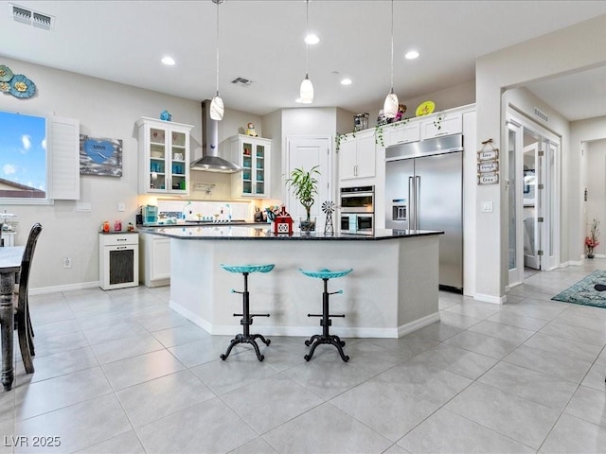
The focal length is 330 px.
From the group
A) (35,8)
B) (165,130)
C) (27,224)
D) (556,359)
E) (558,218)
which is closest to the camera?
(556,359)

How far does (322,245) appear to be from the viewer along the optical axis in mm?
2869

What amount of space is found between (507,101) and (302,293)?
147 inches

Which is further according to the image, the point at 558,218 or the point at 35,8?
the point at 558,218

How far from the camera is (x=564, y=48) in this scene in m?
3.41

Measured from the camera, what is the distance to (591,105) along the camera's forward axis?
564cm

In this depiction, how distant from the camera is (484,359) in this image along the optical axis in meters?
2.43

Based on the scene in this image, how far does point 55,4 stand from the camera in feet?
10.0

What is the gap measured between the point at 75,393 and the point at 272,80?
172 inches

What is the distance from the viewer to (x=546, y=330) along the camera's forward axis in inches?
120

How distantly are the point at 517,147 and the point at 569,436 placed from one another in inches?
169

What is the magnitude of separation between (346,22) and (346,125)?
2892mm

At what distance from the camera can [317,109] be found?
6.08 m

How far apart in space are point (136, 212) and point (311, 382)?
4.20m

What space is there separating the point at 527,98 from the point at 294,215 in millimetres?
4062

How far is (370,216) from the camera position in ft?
18.4

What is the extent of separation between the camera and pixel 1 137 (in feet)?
13.4

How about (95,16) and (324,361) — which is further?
(95,16)

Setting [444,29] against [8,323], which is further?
[444,29]

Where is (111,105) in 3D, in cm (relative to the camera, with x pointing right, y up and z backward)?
(-281, 178, -487)

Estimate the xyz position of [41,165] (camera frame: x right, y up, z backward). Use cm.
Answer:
(-340, 80, -430)

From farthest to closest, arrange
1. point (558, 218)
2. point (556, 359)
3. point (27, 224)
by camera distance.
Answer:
point (558, 218) > point (27, 224) > point (556, 359)

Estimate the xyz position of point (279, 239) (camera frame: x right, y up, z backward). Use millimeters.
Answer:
(-185, -102, -2646)
